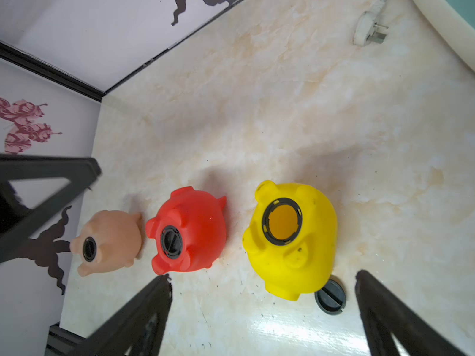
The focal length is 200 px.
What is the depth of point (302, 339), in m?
0.260
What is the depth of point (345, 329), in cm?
24.0
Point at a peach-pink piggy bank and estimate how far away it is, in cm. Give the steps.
Location: (108, 242)
Opposite edges: (101, 211), (112, 270)
Apparent size = sqrt((112 - 101)^2 + (270 - 211)^2) = 60 px
True size: about 11.5 cm
Depth = focal length * true size / apparent size = 200 * 11.5 / 60 = 38.3 cm
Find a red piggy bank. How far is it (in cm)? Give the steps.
Location: (187, 227)
Opposite edges: (182, 187), (191, 271)
Apparent size = sqrt((191 - 182)^2 + (271 - 187)^2) = 84 px
True size: about 11.5 cm
Depth = focal length * true size / apparent size = 200 * 11.5 / 84 = 27.4 cm
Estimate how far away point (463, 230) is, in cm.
20.8
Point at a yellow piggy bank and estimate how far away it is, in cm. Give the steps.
Location: (290, 235)
Opposite edges: (244, 233), (335, 248)
Apparent size = sqrt((335 - 244)^2 + (248 - 233)^2) = 92 px
True size: about 9.7 cm
Depth = focal length * true size / apparent size = 200 * 9.7 / 92 = 21.1 cm
